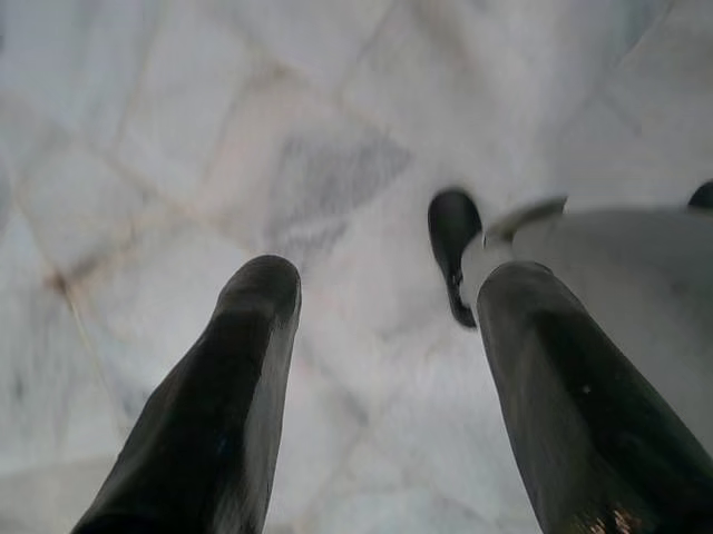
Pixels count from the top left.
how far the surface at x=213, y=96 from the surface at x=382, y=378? 45.8 centimetres
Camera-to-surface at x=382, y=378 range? 64.0 centimetres
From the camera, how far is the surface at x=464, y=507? 66.0 centimetres
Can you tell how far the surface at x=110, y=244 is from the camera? 65.9 centimetres
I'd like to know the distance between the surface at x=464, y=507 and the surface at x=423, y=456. 9.9 centimetres
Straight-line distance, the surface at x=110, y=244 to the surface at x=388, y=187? 42.0 centimetres
